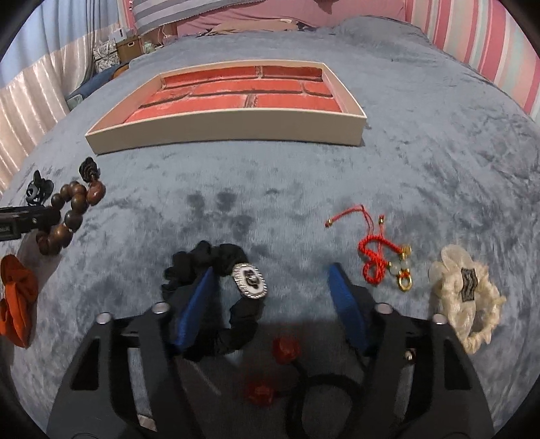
How far is the spot at (226,285) from me, looking through this camera in cm?
Roughly 11.8 centimetres
For this image, determine the depth of the spot at (359,235). Report lengths in cm.
Roughly 13.4 centimetres
Range to the spot at (138,146) in cm?
Roughly 19.6 centimetres
Of the two, the spot at (404,109) and the spot at (310,218), which is closest to the camera?
The spot at (310,218)
Compare the depth of the spot at (293,192) and the spot at (183,365). Which is farther?
The spot at (293,192)
Give an estimate of the distance between the spot at (404,109) and the spot at (138,146). Report lengths in cm.
Roughly 39.0 centimetres
